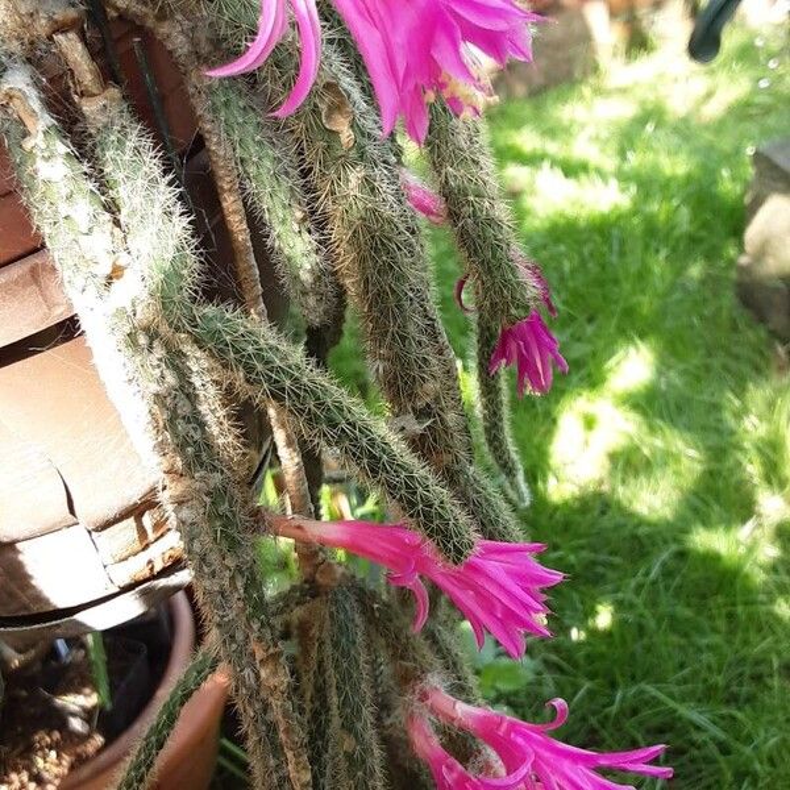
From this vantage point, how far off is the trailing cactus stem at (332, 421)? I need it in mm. 394 mm
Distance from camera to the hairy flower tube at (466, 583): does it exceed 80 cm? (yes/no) no
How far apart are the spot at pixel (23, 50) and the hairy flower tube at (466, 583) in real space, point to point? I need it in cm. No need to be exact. 19 cm
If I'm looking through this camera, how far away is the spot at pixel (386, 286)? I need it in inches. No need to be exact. 17 in
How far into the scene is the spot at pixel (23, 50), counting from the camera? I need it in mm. 386 mm
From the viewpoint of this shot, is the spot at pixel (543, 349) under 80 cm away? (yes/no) yes
